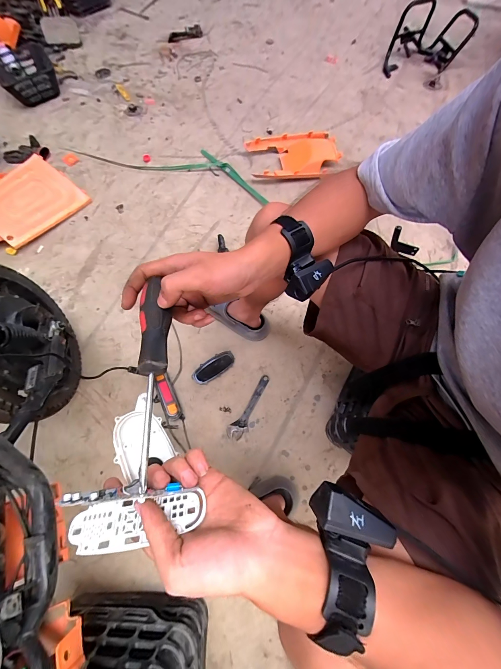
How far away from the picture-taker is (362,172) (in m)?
0.334

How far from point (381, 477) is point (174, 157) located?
1.370 meters

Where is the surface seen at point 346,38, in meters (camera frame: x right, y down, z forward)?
(0.538, -1.653, 1.492)

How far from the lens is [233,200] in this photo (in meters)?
1.049

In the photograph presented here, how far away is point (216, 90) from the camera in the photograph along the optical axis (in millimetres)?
1381

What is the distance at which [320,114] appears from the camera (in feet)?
4.163

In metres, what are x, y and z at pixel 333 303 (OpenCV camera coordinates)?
(0.135, -0.051, 0.433)

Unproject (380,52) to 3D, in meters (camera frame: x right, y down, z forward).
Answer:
(0.693, -1.505, 1.426)

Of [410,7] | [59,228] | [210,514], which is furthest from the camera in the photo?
[410,7]

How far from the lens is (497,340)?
261 mm

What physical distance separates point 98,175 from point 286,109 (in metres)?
0.934

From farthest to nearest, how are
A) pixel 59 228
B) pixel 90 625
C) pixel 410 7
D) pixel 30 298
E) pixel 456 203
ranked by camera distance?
pixel 410 7 > pixel 59 228 > pixel 30 298 > pixel 90 625 > pixel 456 203

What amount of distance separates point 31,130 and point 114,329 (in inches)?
48.81

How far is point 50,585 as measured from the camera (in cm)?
40.2

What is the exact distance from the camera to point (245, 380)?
767 mm

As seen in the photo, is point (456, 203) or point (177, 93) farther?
point (177, 93)

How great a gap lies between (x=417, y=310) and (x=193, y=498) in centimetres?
40.2

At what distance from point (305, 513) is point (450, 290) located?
0.574 metres

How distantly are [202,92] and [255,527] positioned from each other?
1.875 m

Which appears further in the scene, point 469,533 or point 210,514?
point 469,533

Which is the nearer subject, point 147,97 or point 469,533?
point 469,533

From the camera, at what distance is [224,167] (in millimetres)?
1127

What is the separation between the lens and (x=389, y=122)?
1.173 meters
